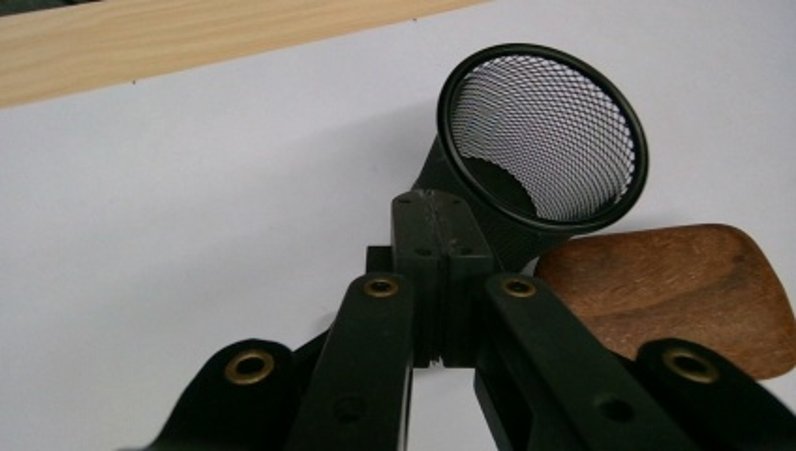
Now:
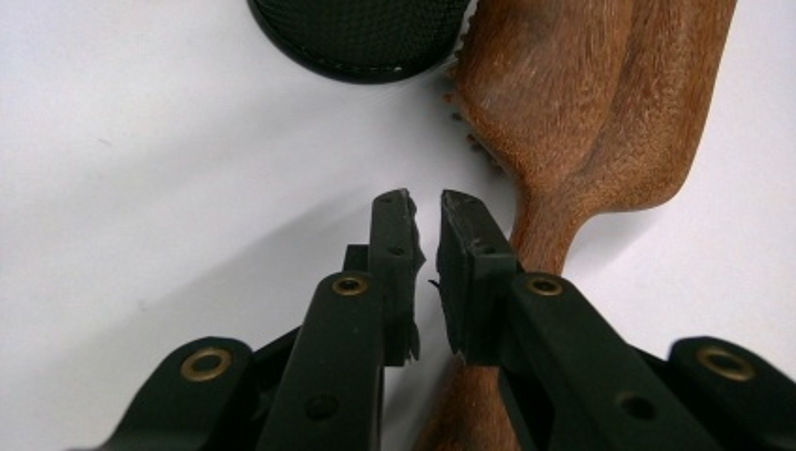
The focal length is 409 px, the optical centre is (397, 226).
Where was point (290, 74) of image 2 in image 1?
hidden
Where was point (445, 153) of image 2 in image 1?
hidden
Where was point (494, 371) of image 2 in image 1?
on the gripper
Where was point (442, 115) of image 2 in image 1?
hidden
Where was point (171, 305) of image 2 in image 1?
hidden
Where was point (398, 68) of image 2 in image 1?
hidden
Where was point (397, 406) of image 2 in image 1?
out of view
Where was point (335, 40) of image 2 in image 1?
hidden
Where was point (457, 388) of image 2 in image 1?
out of view
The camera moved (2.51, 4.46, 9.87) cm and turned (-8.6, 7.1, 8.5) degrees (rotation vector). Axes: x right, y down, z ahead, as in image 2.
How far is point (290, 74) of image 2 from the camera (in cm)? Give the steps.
Match in image 1: hidden, so can't triangulate
Estimated depth ≈ 14.2 cm
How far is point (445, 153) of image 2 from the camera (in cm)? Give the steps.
Match in image 1: hidden, so can't triangulate
Estimated depth ≈ 14.7 cm
